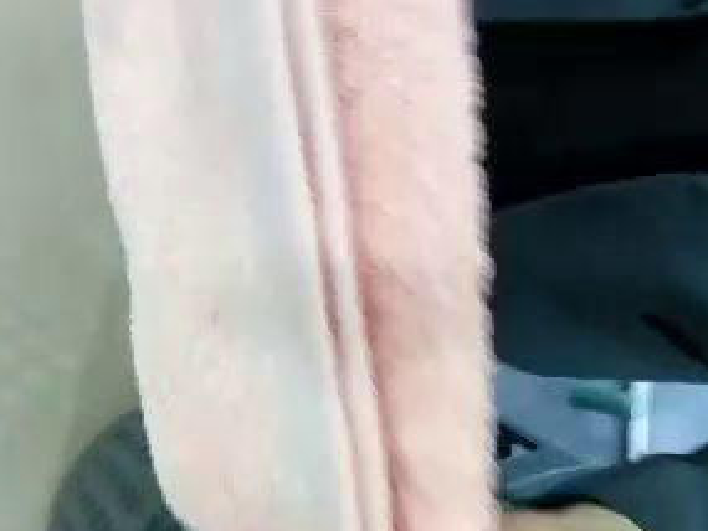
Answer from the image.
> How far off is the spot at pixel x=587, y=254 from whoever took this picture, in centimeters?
Looks like 53.1 centimeters.
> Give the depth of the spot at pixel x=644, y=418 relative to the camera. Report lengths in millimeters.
Maybe 1968 millimeters.
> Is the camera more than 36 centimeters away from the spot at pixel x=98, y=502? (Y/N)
Y.
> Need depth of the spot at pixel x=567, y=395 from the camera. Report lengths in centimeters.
Maybe 197.5 centimeters.
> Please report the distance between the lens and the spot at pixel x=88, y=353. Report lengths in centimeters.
Roughly 55.3 centimeters.
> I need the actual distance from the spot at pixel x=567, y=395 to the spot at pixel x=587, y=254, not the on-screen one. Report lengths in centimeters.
That's roughly 151.4 centimeters.
